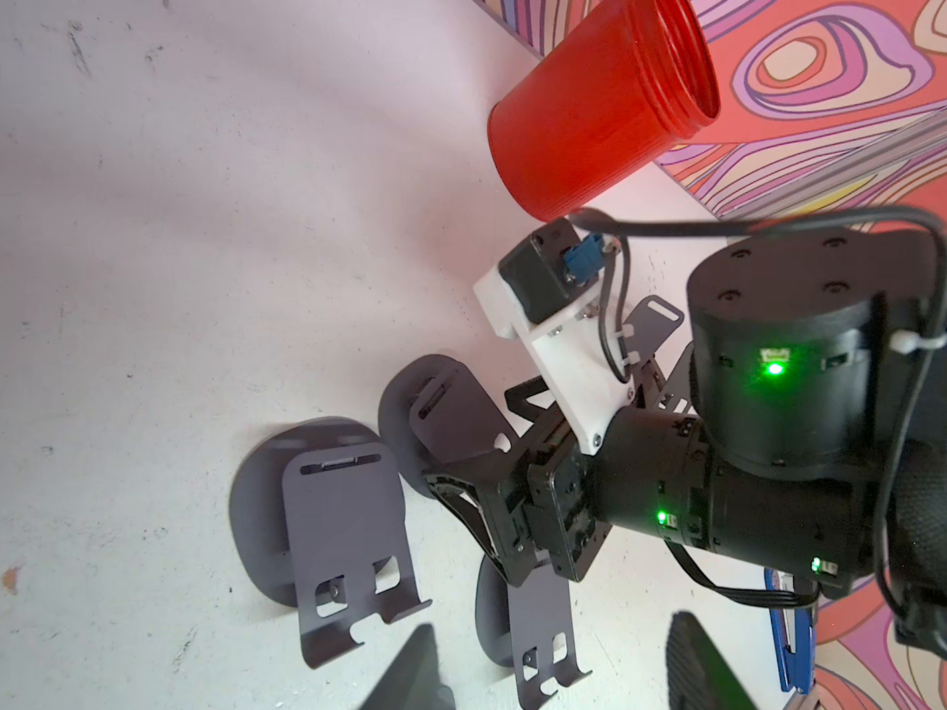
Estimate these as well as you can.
How far do the fingertips need to slide left or right to match up with the red pen cup? Reply in plain English. The horizontal offset in the image from the tool tip to the red pen cup is 5.5cm right.
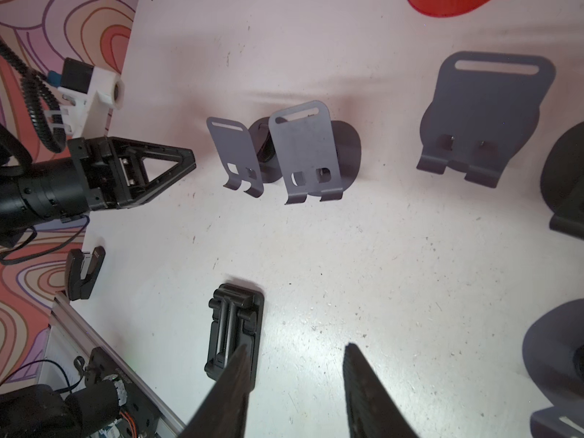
How far do the fingertips need to slide left or right to match up with the grey metal phone stand located at <482, 114>? Reply in plain English. The horizontal offset in the image from the tool tip to the grey metal phone stand located at <482, 114> is 12.6cm right.
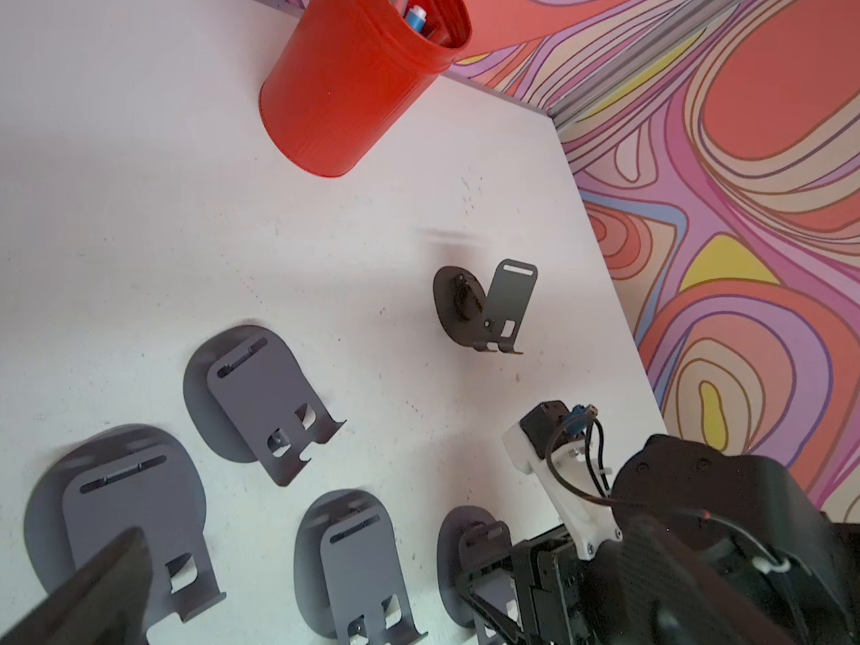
How far do the fingertips need to slide left or right to match up with the red cup? Reply in plain English. The horizontal offset in the image from the tool tip to the red cup is 0.9cm left.
